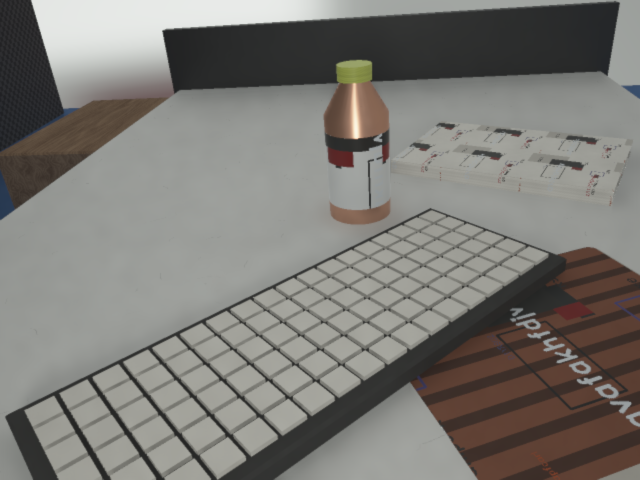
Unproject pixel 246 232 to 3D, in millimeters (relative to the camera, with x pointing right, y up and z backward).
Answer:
(-68, 7, -518)

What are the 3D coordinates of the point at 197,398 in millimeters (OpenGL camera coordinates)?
(-68, -88, -312)

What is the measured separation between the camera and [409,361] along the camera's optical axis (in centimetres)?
32.6

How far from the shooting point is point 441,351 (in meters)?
0.340

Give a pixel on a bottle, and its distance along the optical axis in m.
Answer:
[357, 147], 0.480 m

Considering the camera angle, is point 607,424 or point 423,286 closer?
point 607,424

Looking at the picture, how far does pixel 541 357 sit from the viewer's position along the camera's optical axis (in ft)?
1.118

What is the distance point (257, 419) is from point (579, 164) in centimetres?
43.5

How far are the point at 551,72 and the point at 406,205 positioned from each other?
1.889 ft

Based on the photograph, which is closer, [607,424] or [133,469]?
[133,469]

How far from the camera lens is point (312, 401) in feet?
0.981

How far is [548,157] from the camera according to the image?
586 millimetres

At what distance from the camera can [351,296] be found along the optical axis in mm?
383

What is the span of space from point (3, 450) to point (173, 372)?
0.098 m

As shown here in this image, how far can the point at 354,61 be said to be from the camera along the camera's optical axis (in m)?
0.484

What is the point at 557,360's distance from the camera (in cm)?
33.8

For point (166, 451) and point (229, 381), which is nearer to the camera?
point (166, 451)

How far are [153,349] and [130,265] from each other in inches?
5.90
